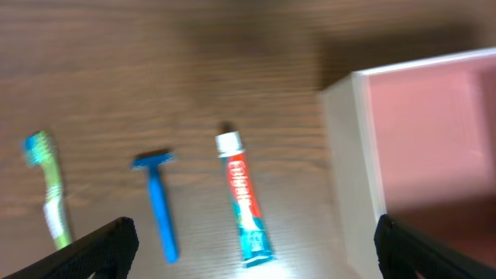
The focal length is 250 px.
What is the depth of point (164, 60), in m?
0.274
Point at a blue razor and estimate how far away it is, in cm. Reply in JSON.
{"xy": [150, 160], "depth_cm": 26.2}
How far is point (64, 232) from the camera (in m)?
0.264
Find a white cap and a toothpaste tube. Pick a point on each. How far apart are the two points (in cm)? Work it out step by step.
White cap: pixel (229, 144), depth: about 25.8 cm
Toothpaste tube: pixel (253, 239), depth: about 26.3 cm
Gap in the image plane: about 10.3 cm
Depth gap = 26.3 - 25.8 = 0.5 cm
Total distance = sqrt(gap in the image plane^2 + depth gap^2) = sqrt(10.3^2 + 0.5^2) = 10.3 cm
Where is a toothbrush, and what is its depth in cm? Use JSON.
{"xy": [40, 152], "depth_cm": 26.4}
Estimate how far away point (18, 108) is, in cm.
26.4
